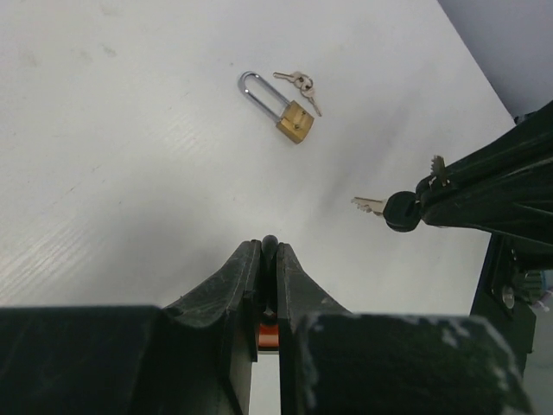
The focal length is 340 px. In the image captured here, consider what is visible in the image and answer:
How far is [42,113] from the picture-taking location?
20.1 cm

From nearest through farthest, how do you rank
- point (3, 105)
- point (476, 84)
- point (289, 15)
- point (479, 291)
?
point (3, 105), point (289, 15), point (479, 291), point (476, 84)

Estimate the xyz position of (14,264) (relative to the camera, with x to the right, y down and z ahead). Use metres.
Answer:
(-0.144, 0.029, 0.181)

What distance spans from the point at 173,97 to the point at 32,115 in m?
0.09

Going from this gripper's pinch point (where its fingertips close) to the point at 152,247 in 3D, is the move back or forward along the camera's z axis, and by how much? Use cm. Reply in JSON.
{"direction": "forward", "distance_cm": 7.2}

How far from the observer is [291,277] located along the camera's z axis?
10.0 cm

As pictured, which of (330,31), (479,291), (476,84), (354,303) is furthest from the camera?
(476,84)

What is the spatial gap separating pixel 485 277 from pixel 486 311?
43 millimetres

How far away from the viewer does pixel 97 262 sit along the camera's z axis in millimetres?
202

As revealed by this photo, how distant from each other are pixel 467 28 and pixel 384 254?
1.552 feet

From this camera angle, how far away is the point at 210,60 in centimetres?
27.1

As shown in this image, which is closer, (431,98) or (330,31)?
(330,31)

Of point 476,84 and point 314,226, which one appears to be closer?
point 314,226

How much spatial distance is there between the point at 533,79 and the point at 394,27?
0.32m

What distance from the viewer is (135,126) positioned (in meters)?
0.23

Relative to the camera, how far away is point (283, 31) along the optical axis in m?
0.32

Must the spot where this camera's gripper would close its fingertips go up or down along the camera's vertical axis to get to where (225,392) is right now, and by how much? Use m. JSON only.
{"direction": "down", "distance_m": 0.019}

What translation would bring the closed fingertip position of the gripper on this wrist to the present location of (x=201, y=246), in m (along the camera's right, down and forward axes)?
(-0.051, 0.009, 0.090)

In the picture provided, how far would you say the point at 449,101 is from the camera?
0.47 meters

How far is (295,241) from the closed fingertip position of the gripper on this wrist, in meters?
0.14

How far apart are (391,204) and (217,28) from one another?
0.687ft

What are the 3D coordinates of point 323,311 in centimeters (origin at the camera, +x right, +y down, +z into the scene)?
(1.0, 2.2, 7.5)

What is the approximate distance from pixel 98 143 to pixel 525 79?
676 millimetres

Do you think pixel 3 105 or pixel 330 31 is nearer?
pixel 3 105

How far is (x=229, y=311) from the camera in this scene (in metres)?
0.07

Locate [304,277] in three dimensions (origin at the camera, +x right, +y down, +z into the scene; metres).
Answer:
(0.007, 0.020, 0.100)

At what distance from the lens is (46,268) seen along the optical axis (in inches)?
7.41
